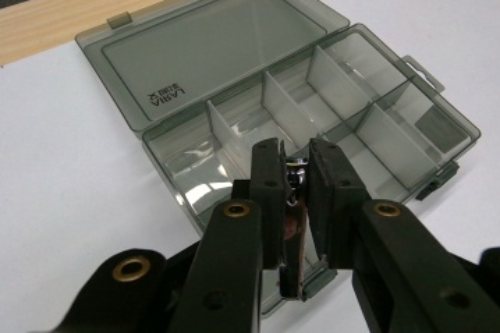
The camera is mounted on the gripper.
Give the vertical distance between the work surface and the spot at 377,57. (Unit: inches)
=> It's 1.1in up.
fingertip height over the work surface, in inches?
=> The tips are 4.2in up.
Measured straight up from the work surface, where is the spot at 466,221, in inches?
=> Its height is 0.0in.
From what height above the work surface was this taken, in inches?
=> It's 8.2in up.
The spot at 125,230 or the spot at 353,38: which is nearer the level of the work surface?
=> It's the spot at 125,230.
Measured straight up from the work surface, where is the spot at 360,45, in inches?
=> It's 1.1in up.
